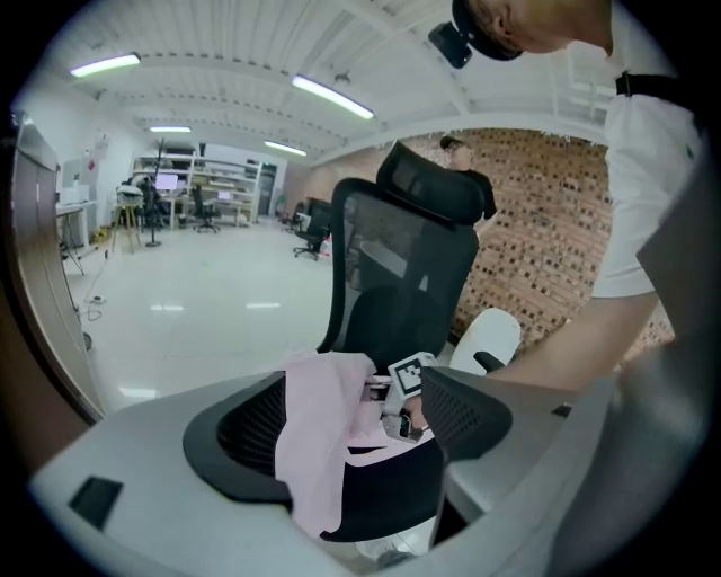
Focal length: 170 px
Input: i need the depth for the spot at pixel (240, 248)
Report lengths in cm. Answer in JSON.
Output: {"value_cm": 275.7}
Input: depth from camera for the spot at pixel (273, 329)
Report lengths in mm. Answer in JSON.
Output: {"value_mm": 1247}
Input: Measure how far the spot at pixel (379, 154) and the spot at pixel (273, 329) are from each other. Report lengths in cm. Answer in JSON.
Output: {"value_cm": 333.0}
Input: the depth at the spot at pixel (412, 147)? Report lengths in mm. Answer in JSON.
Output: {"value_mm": 2133}
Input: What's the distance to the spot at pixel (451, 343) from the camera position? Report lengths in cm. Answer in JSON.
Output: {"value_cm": 175.9}
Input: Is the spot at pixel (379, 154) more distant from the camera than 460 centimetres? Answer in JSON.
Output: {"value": false}
